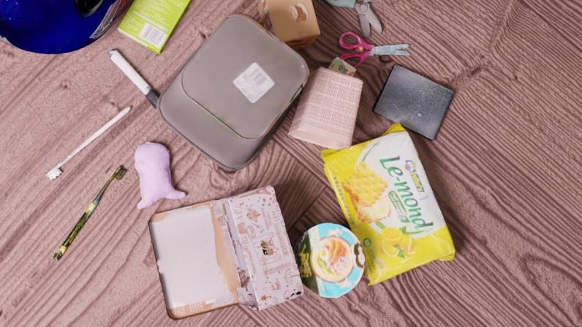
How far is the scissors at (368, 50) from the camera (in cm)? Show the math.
Edges: (339, 40), (410, 55)
Real size across the view ≈ 12.9 cm
Size in pixels = √((410 − 339)² + (55 − 40)²) = 73 px
Focal length ≈ 670 px
Distance from the camera = focal length × real size / size in pixels = 670 × 12.9 / 73 = 118.4 cm
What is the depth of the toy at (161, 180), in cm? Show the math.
Edges: (147, 141), (147, 207)
Real size across the view ≈ 11.1 cm
Size in pixels = 207 − 141 = 66 px
Distance from the camera = focal length × real size / size in pixels = 670 × 11.1 / 66 = 112.7 cm
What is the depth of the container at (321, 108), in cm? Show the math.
Edges: (341, 73), (317, 145)
Real size across the view ≈ 12.3 cm
Size in pixels = √((341 − 317)² + (145 − 73)²) = 76 px
Distance from the camera = focal length × real size / size in pixels = 670 × 12.3 / 76 = 108.4 cm
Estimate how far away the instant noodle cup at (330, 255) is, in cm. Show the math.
Edges: (329, 222), (329, 297)
Real size across the view ≈ 12.1 cm
Size in pixels = 297 − 222 = 75 px
Distance from the camera = focal length × real size / size in pixels = 670 × 12.1 / 75 = 108.1 cm
